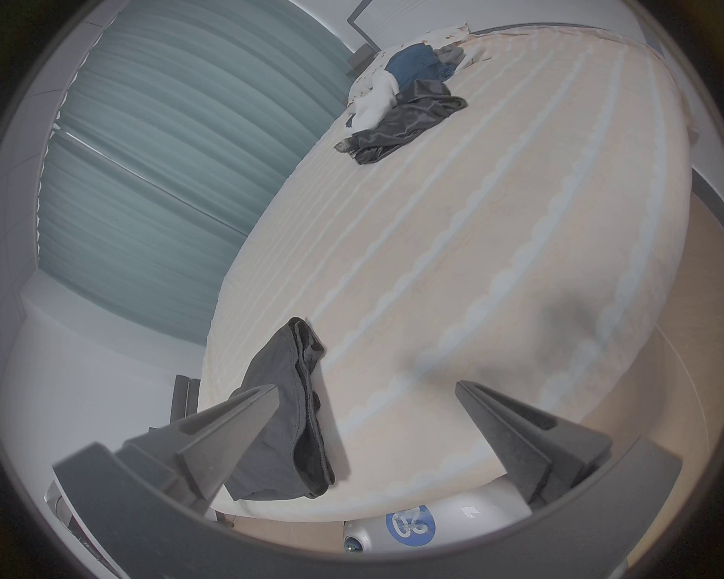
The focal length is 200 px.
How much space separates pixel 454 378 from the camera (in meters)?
0.127

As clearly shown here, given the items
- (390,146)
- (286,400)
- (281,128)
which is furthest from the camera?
(281,128)

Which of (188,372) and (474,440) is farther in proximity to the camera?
(188,372)

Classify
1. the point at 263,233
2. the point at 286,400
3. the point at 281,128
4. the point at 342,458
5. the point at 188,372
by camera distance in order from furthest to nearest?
the point at 188,372, the point at 281,128, the point at 263,233, the point at 286,400, the point at 342,458

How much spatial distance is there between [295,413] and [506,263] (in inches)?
9.89

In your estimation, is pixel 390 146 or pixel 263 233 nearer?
pixel 390 146

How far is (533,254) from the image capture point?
0.117 meters

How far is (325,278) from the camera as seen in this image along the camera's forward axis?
29.5 cm

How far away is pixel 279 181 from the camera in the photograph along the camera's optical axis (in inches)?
53.71

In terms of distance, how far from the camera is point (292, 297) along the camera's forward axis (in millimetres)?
350

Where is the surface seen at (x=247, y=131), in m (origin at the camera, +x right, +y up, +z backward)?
(-0.818, 1.135, -1.039)

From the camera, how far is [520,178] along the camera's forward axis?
13.9cm

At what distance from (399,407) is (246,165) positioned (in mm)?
1718

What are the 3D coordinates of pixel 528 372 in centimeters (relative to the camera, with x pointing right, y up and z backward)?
(10.6, -5.3, -9.6)

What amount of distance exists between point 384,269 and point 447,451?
18.0 centimetres

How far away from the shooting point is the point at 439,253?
0.583 feet

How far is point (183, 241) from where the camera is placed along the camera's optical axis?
1.290 m

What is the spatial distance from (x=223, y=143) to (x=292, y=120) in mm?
531

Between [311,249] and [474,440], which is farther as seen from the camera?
[311,249]

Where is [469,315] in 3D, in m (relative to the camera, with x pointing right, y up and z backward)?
(0.083, -0.019, -0.138)

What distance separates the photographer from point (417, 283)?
18.3 cm

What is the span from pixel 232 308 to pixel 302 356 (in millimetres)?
654

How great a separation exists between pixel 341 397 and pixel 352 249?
19.3 centimetres
